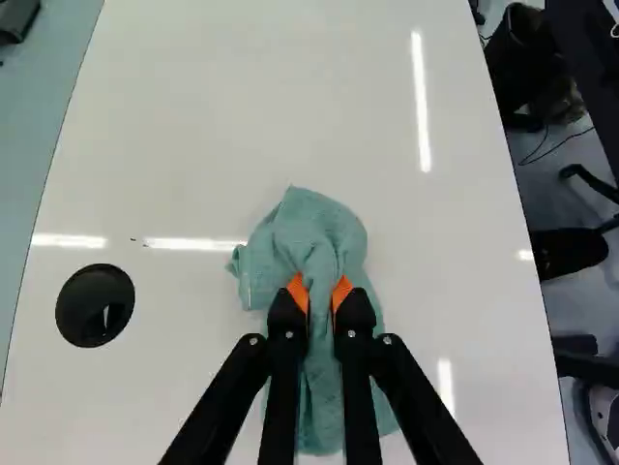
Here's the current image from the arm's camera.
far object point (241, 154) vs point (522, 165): point (522, 165)
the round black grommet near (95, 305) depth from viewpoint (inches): 9.9
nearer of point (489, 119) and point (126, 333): point (126, 333)
